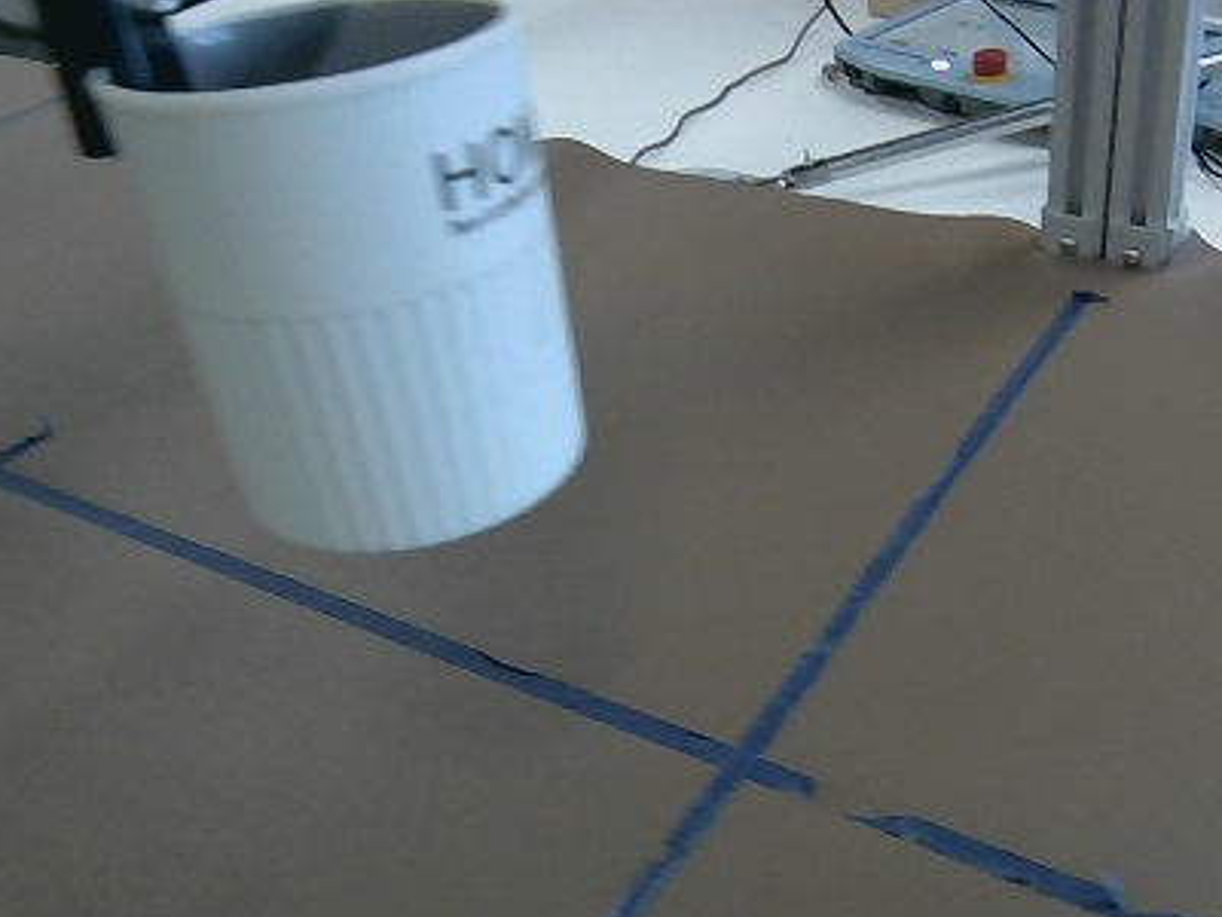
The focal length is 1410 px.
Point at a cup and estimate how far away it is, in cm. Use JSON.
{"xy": [343, 187], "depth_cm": 27.8}
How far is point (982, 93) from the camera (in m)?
1.12
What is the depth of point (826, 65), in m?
1.28
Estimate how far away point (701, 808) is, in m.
0.45
